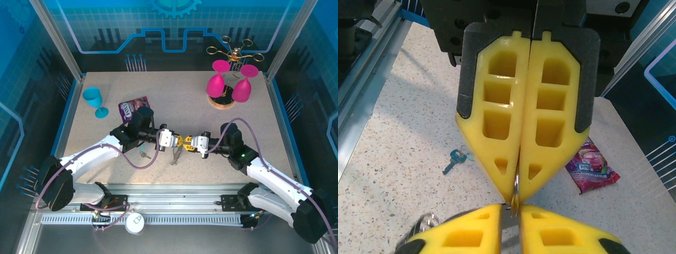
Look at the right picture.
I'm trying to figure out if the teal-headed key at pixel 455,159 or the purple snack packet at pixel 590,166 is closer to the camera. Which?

the teal-headed key

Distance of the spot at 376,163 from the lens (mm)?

288 mm

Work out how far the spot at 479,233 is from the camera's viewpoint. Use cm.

7 cm

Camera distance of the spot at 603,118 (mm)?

710 mm

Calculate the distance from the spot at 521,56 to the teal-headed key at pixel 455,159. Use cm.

29 cm

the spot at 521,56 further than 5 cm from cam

yes

